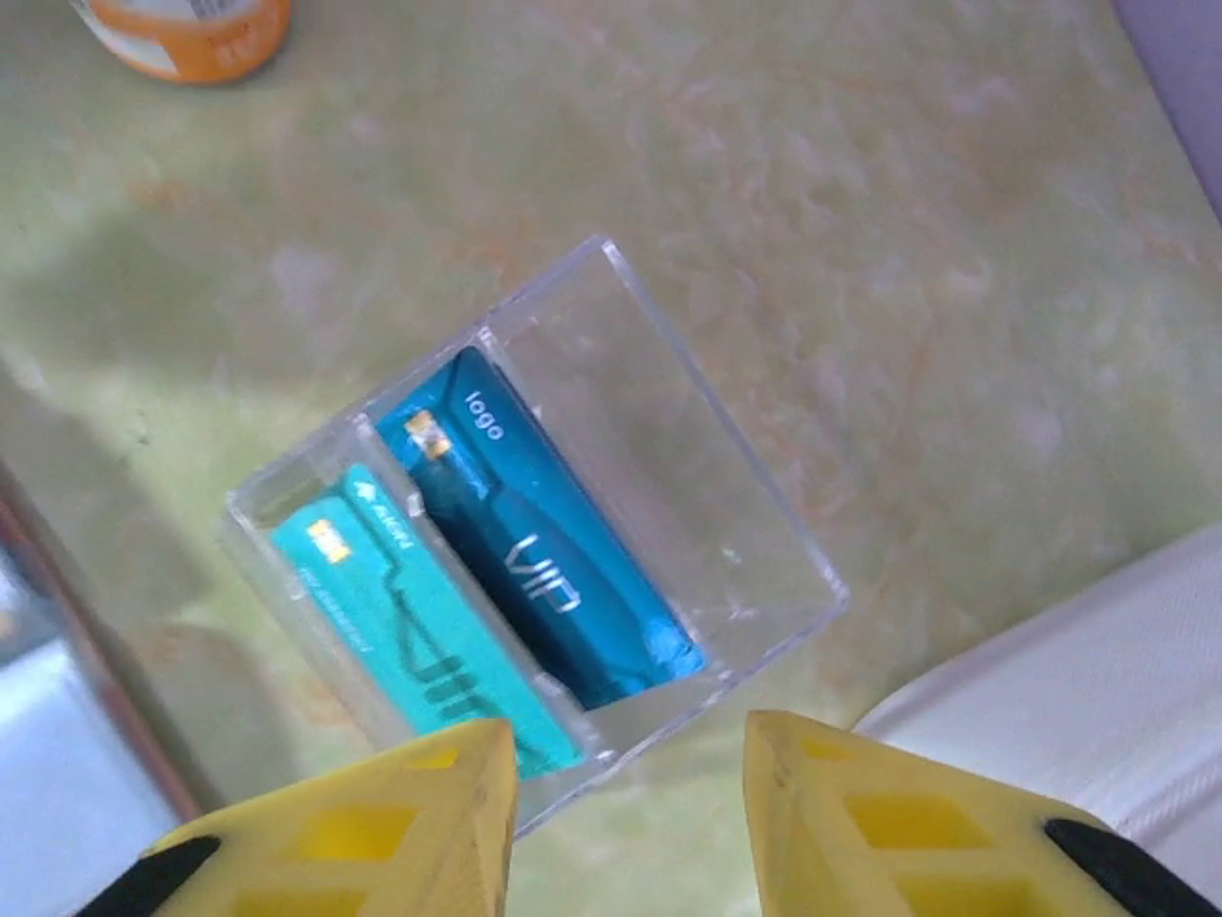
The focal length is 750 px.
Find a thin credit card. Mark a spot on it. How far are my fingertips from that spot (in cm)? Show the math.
Where the fingertips would meet: pixel (630, 751), depth ~ 9.3 cm
Thin credit card: pixel (506, 501), depth ~ 17.4 cm
Forward = object depth - fingertip depth = 17.4 - 9.3 = 8.1 cm
Right of the fingertips ~ -2.7 cm
Down from the fingertips ~ -2.7 cm
Total distance = sqrt(forward**2 + right**2 + down**2) = sqrt(8.1**2 + (-2.7)**2 + (-2.7)**2) = 9.0 cm
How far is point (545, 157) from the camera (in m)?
0.23
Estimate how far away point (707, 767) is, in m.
0.23
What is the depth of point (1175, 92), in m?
0.29
